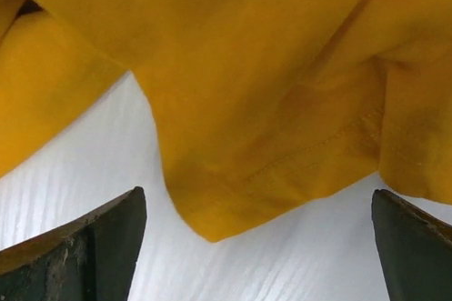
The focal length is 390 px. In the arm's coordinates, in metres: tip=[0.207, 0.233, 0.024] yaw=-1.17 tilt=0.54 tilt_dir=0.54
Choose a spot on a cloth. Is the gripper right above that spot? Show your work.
Cloth: pixel (336, 48)
Spot straight below the gripper: (259, 190)
Error right in the image: about 0.026 m
Error up in the image: about 0.056 m
Image right, in the arm's axes = (cos(yaw), sin(yaw)) = (cos(-1.17), sin(-1.17)) = (0.390, -0.921)
Image up, in the arm's axes = (-sin(yaw), cos(yaw)) = (0.921, 0.390)
Move = error right * image right + error up * image up = 0.026 * (0.390, -0.921) + 0.056 * (0.921, 0.390) = (0.062, -0.002) m
Target = tip + move = (0.207, 0.233) + (0.062, -0.002) = (0.269, 0.231) m
Length of the move = sqrt(0.062^2 + (-0.002)^2) = 0.062 m
Lined up (within 0.02 m)? 0.062 >= 0.02, so no
